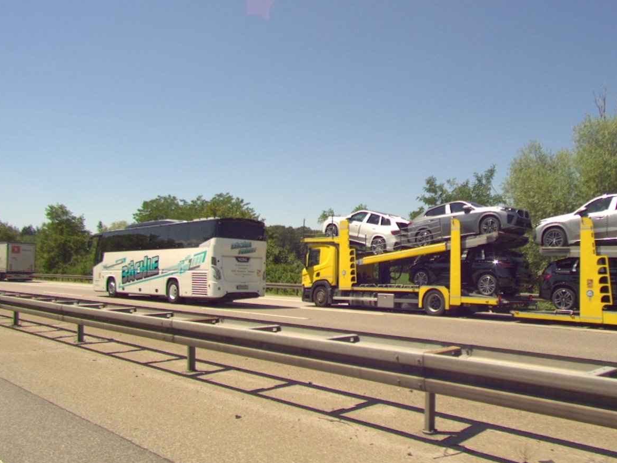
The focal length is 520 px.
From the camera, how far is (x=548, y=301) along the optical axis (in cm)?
1477

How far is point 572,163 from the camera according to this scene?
25.4m

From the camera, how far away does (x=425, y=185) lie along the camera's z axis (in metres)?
30.0

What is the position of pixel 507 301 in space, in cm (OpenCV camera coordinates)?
(625, 213, 1582)

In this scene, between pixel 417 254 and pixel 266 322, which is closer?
pixel 266 322

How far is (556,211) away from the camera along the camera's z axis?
15.2 m

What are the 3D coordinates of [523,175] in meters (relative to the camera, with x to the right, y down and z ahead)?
(11.37, -2.86, 26.84)

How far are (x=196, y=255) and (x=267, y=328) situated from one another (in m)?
8.81

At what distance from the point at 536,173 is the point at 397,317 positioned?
543 inches

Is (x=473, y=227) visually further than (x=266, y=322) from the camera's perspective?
Yes

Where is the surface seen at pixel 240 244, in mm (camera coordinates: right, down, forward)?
(-2408, 470, 19134)

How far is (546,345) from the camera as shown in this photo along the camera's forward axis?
33.0 ft

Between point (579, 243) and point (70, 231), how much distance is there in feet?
235

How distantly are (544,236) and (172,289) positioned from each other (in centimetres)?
1487

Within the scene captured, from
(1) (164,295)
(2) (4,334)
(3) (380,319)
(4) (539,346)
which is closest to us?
(4) (539,346)

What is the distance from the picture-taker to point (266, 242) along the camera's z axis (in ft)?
62.2

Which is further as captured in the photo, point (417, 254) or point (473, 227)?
point (417, 254)

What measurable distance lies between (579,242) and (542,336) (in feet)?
20.6

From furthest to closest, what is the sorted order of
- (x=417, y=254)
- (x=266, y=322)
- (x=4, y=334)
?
(x=417, y=254) > (x=266, y=322) > (x=4, y=334)

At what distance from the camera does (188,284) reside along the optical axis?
2158 cm

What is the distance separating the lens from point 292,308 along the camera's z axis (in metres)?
21.9

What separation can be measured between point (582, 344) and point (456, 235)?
7.79m

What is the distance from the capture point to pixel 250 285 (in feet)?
60.9
